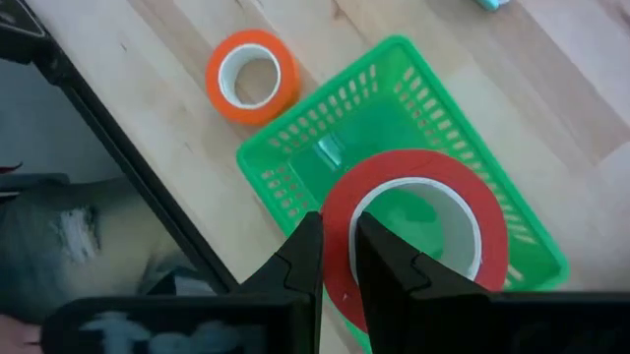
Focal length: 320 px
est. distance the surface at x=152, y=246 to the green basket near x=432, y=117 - 43.3 centimeters
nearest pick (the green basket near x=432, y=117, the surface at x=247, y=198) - the green basket near x=432, y=117
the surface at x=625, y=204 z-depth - 21.3 centimeters
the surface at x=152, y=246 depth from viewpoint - 46.5 centimeters
